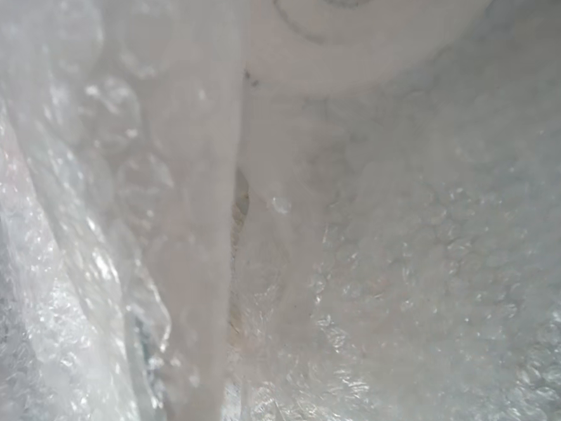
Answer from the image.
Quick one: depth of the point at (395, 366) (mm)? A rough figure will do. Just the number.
265
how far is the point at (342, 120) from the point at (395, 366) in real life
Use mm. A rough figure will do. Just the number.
138
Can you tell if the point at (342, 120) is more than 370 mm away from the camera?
No.
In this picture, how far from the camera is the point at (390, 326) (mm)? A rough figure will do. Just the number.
266
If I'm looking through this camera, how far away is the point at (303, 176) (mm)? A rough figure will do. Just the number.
284
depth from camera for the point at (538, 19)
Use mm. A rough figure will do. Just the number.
243
